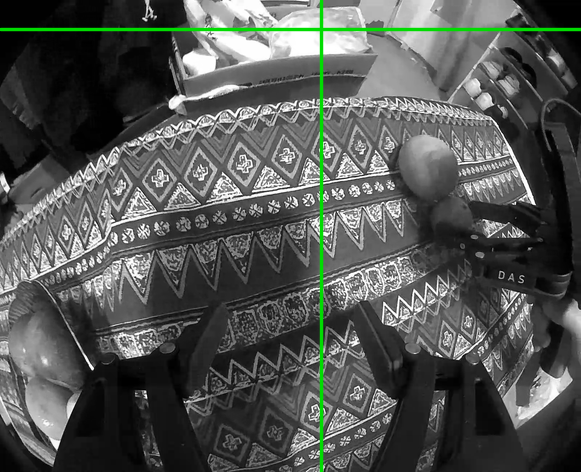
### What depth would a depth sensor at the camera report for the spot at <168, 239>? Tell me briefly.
The camera depth at the spot at <168, 239> is 14.0 cm.

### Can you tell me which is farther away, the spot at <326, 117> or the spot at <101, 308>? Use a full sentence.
Ranking the spot at <326, 117> and the spot at <101, 308> by depth, the farther comes out as the spot at <326, 117>.

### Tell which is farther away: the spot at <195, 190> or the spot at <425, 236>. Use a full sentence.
Comparing the spot at <195, 190> with the spot at <425, 236>, the object at greater depth is the spot at <425, 236>.

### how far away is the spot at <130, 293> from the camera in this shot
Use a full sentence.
The range from the camera to the spot at <130, 293> is 12.2 cm.

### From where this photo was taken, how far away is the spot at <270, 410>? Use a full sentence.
Measured from the camera, the spot at <270, 410> is 12.6 cm away.

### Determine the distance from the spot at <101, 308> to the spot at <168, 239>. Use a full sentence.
The segment joining the spot at <101, 308> and the spot at <168, 239> has a length of 9.1 cm.

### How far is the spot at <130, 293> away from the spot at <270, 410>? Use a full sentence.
A straight line from the spot at <130, 293> to the spot at <270, 410> would be 12.7 cm long.

